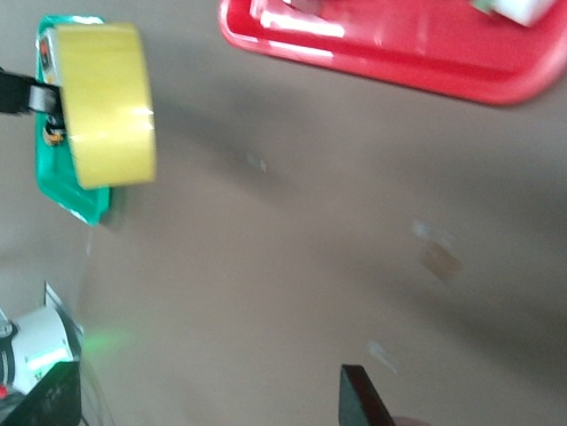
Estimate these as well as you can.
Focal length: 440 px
**By how much should the gripper move forward to bring its tips level with the yellow roll? [cm]**
Estimated 14.8 centimetres.

**How far left/right must the TCP travel to sit in line with the yellow roll? [cm]**
About 8.0 centimetres left, I think.

**From the gripper's perspective, how far above or below its aim is the yellow roll? [cm]**
12.9 centimetres up in the tool frame.

